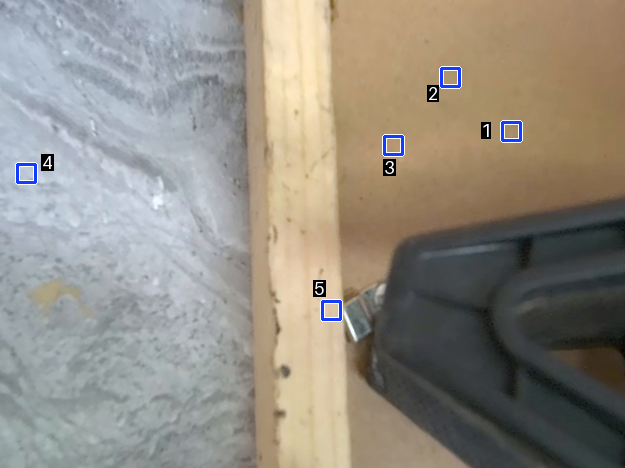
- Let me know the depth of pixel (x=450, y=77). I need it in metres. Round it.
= 0.12
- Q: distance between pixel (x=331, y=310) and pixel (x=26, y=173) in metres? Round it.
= 0.07
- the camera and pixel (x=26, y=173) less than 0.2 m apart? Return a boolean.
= true
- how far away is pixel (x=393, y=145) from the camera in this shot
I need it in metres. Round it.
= 0.11
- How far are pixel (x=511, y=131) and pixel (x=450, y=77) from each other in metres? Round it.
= 0.02
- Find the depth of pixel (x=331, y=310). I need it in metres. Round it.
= 0.09
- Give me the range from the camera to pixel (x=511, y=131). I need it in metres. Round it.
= 0.12
